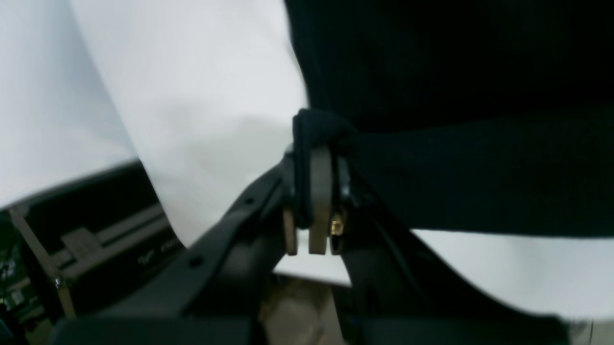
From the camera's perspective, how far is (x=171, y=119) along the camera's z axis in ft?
0.994

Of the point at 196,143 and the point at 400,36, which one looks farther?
the point at 196,143

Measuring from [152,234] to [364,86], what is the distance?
3.586 ft

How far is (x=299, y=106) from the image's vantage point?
20.4 cm

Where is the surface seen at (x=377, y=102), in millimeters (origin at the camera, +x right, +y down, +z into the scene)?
(41, -46, 164)

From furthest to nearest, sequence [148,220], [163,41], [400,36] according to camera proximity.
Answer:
1. [148,220]
2. [163,41]
3. [400,36]

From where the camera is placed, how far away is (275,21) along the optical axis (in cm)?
18.9

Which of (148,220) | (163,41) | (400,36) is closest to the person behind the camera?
(400,36)

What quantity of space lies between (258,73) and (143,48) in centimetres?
15.9

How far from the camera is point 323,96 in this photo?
0.178 meters

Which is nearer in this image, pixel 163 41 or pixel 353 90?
pixel 353 90

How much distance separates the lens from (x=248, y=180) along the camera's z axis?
0.912 feet

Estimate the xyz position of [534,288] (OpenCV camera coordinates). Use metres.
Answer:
(0.146, 0.074, 0.168)

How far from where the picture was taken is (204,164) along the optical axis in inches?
12.17

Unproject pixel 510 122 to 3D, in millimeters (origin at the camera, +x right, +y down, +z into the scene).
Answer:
(105, -28, 137)

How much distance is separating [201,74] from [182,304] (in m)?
0.252

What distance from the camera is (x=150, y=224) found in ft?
3.303

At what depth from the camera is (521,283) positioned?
0.565 ft

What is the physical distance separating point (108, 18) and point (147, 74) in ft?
0.248

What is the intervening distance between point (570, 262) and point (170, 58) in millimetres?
362

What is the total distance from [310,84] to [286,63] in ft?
0.100

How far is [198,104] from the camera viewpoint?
10.73 inches
